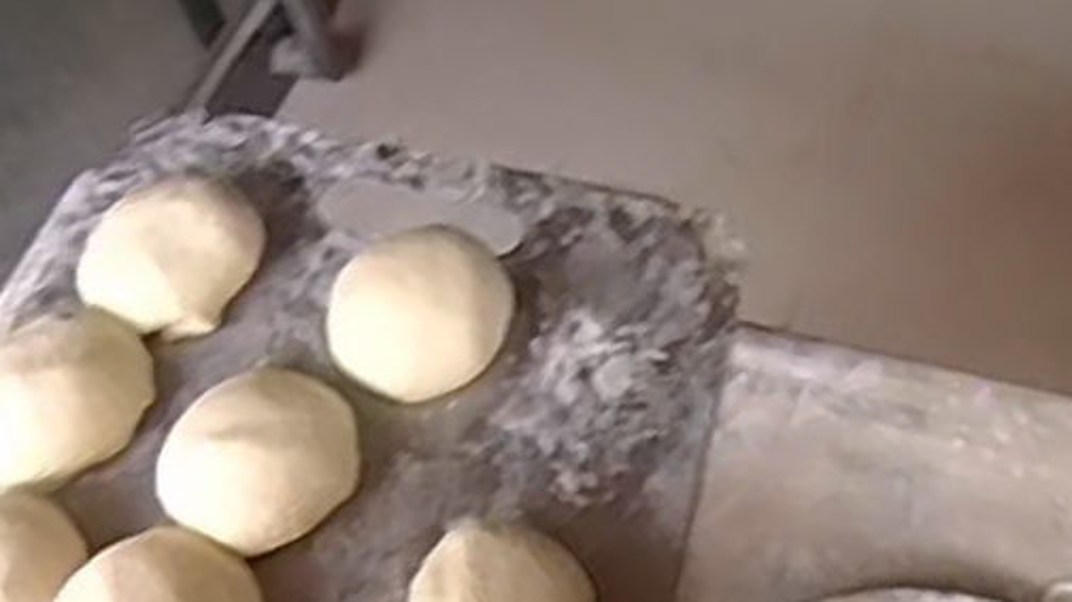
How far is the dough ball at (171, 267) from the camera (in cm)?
56.8
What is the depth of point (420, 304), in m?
0.531
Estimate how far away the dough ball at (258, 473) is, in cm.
51.3
